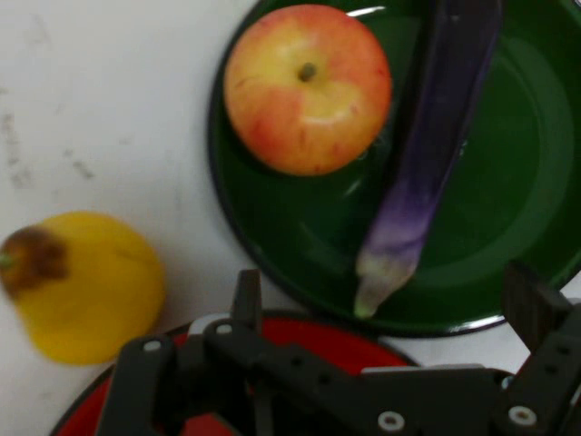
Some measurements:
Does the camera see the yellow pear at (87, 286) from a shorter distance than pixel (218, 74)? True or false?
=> True.
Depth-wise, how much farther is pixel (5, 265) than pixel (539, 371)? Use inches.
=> 4.7
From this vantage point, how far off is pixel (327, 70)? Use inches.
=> 10.1
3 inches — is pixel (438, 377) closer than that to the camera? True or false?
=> False.
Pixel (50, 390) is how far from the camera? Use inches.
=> 12.0
